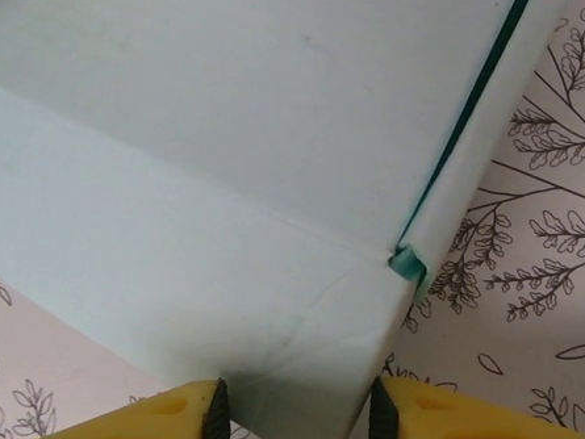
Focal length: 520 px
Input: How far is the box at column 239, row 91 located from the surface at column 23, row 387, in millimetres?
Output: Estimated: 93 millimetres.
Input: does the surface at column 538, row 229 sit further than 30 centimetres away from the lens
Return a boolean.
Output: False
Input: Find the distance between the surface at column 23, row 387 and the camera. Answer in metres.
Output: Around 0.131 metres.
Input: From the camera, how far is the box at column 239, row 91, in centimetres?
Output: 10.9 centimetres, roughly.
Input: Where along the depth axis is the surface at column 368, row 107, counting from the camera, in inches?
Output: Maybe 3.8 inches.
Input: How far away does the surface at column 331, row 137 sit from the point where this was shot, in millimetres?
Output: 98 millimetres, roughly.
